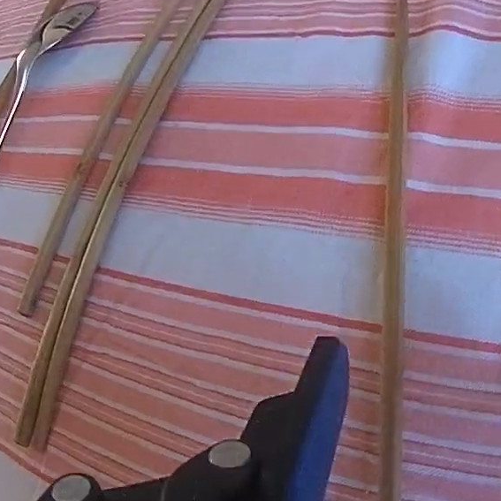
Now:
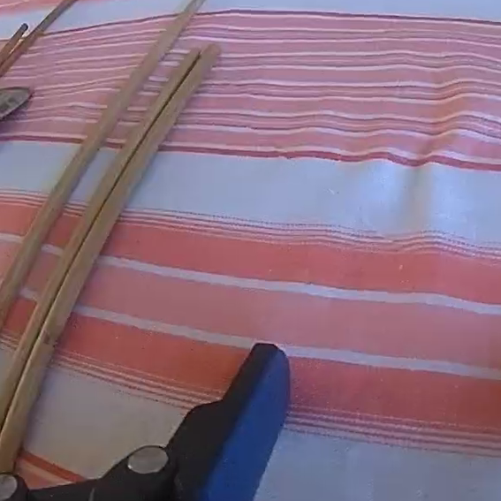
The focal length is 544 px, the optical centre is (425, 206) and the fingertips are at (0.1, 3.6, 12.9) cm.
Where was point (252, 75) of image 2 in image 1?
out of view
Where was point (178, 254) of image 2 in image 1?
[221, 113]
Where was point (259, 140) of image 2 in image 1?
[281, 24]
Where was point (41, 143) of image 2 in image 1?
[109, 44]
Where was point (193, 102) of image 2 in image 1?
out of view
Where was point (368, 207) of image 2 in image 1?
[363, 70]
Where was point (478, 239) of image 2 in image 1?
[445, 90]
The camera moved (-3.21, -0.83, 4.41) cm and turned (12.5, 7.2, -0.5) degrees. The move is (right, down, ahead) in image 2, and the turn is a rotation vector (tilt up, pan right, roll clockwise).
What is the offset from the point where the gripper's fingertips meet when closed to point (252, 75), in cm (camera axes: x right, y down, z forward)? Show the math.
Same point in image 1: out of view, so can't triangulate
Estimated depth ≈ 19.1 cm
Right of the camera ≈ -6.4 cm
Down from the camera ≈ -4.9 cm
Offset = (right, down, depth) - fingertips = (-6.4, -4.9, 19.1) - (0.1, 3.6, 12.9) = (-6.5, -8.5, 6.2) cm
Between the fingers? no
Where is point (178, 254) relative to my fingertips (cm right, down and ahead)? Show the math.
Same point in image 1: (221, 113)
Lens distortion: significant, but it mostly cancels in the depth
Corrected for the turn = (221, 113) rotated by (-12.5, -7.2, 0.5) degrees = (142, 229)
Parallax in x = 142 - 178 = -36 px
Pixels from centre = 142 - 425 = -283 px
Depth = (focal length × move right - pixels from centre × move ahead) / parallax = (544 × (-3.21) - (-283) × 4.41) / (-36) = (-1746.24 - (-1248.03)) / (-36) = -498.21 / (-36) = 13.8 cm
Right of the camera ≈ -6.8 cm
Down from the camera ≈ 1.3 cm
Offset = (right, down, depth) - fingertips = (-6.8, 1.3, 13.8) - (0.1, 3.6, 12.9) = (-6.9, -2.3, 0.9) cm
Between the fingers? no
